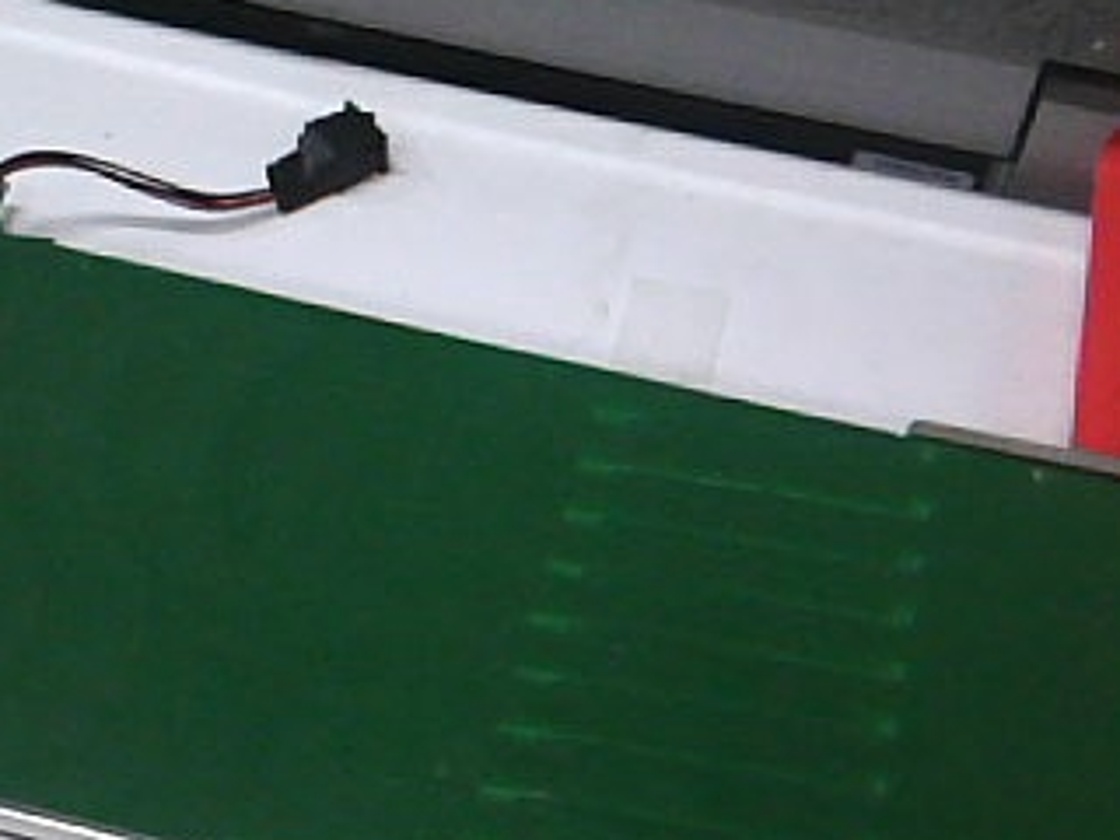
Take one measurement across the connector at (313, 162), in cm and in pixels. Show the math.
True size ≈ 3.9 cm
Edges: (270, 184), (380, 130)
Apparent size = √((380 - 270)² + (184 - 130)²) = 123 px
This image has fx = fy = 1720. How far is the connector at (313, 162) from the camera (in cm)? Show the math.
Distance = focal length · true size / apparent size = 1720 · 3.9 / 123 = 54.5 cm
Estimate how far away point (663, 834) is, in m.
0.342
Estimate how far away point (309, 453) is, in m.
0.392
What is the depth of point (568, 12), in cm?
55.0
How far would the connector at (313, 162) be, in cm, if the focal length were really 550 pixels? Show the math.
Distance = focal length · true size / apparent size = 550 · 3.9 / 123 = 17.4 cm
